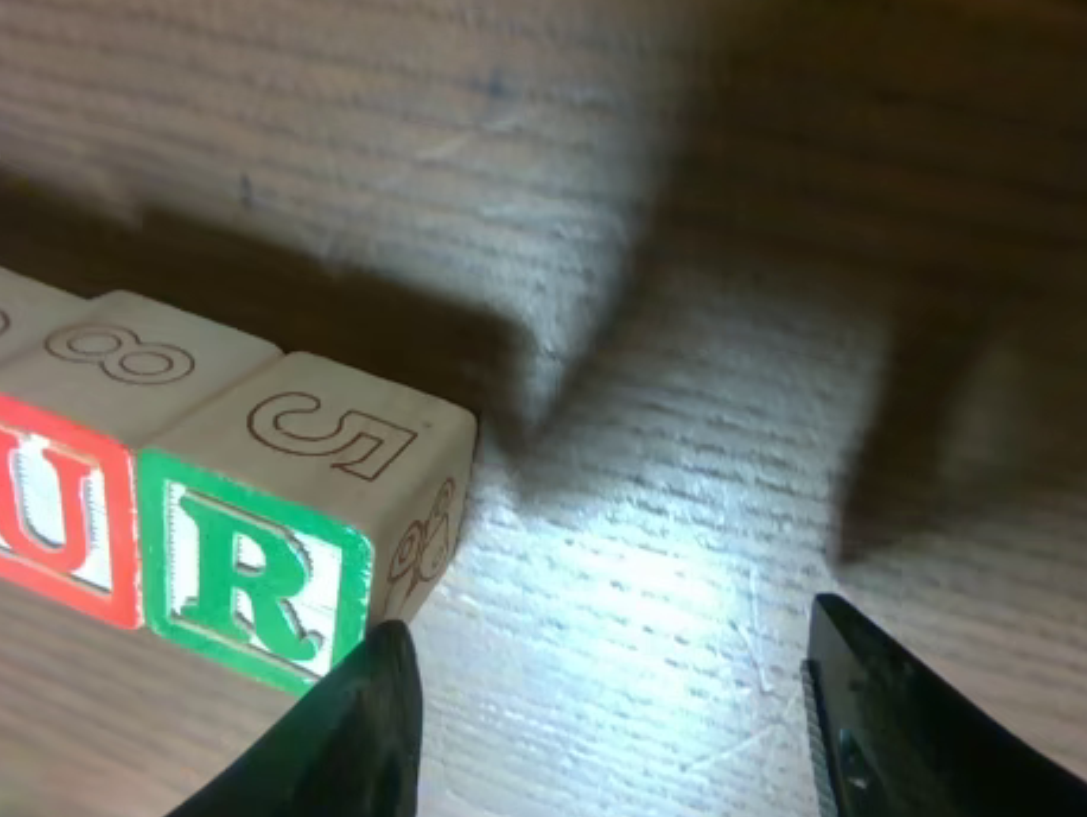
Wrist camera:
Q1. A speaker who always confuses left and right asks for 'the left one' of the red-faced cube at pixel [36, 423] and the green block at pixel [257, 566] in this picture. Which do they actually want, the red-faced cube at pixel [36, 423] or the green block at pixel [257, 566]?
A1. The green block

Q2. Were the green block at pixel [257, 566] and the red-faced cube at pixel [36, 423] swapped, would the camera then see the green block at pixel [257, 566] to the right or left of the red-faced cube at pixel [36, 423]?
A2. Left

